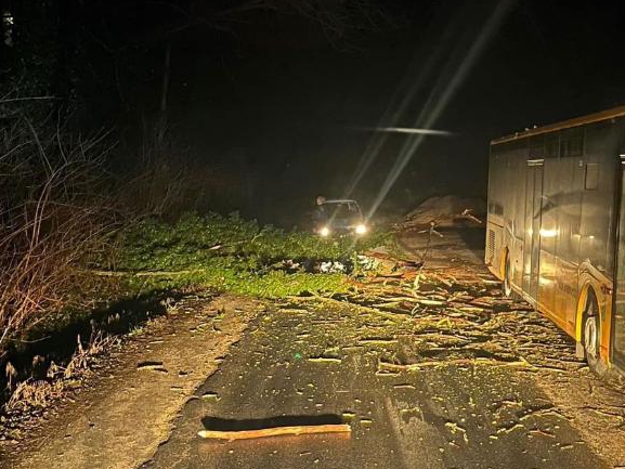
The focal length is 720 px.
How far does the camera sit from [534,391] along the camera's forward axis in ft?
26.2

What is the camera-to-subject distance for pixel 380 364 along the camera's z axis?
899 cm

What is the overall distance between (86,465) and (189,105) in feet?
78.0

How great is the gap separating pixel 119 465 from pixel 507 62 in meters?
36.8

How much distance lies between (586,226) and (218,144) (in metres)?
34.8

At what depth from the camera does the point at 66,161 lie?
1007 cm

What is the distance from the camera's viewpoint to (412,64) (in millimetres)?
42205

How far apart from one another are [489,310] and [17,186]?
8070 millimetres

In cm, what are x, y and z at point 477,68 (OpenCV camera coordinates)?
(967, -973, 4184)

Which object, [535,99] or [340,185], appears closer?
[535,99]

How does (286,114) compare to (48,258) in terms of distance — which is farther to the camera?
(286,114)

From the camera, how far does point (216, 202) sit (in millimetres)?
29608

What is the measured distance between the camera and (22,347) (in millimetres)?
10955

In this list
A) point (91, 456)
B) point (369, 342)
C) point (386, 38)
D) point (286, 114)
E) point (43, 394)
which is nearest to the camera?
point (91, 456)

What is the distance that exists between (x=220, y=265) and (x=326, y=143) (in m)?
41.7

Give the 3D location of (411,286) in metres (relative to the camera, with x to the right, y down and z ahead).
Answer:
(2.00, 1.06, 14.50)

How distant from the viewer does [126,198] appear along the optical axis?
17.2 metres

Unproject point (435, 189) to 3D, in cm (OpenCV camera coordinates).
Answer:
(787, -290, 4544)

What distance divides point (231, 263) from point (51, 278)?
4533 mm

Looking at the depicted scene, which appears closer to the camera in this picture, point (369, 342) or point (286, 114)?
point (369, 342)

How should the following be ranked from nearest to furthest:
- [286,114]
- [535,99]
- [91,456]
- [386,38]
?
[91,456]
[386,38]
[535,99]
[286,114]

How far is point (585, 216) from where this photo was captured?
8684mm

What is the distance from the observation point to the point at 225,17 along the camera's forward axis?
2211 centimetres
